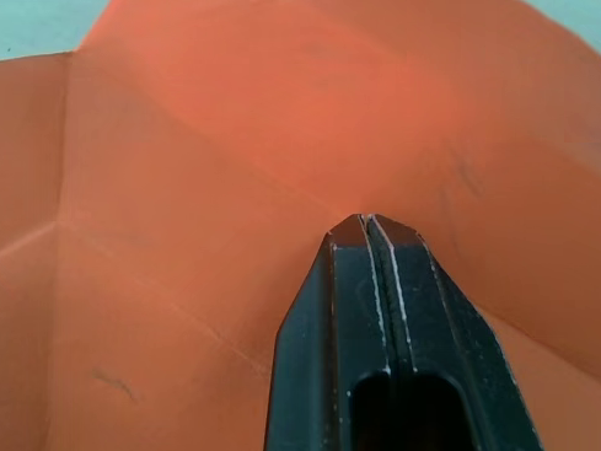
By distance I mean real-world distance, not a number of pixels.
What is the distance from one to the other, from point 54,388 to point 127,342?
0.013 metres

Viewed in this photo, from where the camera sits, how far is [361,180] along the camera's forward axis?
105mm

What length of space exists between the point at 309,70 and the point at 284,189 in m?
0.032

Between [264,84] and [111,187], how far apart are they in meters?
0.042

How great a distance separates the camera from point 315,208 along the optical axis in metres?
0.103

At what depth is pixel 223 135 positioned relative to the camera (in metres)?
0.110

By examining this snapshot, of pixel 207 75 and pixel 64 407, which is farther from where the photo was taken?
pixel 207 75

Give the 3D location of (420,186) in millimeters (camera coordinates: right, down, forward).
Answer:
(26, -9, 104)

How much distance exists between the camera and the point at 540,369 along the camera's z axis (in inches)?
3.65

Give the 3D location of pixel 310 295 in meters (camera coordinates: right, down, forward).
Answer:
(0.001, 0.010, 0.069)

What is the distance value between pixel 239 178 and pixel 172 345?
0.037 meters

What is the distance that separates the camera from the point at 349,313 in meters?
0.063

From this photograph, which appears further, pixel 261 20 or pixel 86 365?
pixel 261 20

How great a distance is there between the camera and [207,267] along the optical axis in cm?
9.7

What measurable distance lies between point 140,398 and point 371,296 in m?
0.045

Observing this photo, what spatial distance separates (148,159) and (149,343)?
4.0 centimetres

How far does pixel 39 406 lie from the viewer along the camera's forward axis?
3.17 inches

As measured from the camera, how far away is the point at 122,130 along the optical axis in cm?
10.8

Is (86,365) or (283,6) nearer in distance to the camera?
(86,365)

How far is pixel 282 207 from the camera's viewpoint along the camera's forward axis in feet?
0.340

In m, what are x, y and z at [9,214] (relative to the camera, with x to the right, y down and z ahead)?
(-0.055, -0.002, 0.095)
